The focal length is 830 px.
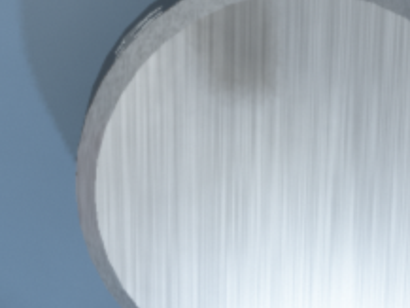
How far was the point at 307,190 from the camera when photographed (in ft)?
0.534

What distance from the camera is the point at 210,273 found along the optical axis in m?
0.166

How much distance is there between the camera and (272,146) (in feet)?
0.524

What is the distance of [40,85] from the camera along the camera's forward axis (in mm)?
188

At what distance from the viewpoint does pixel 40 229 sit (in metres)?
0.198
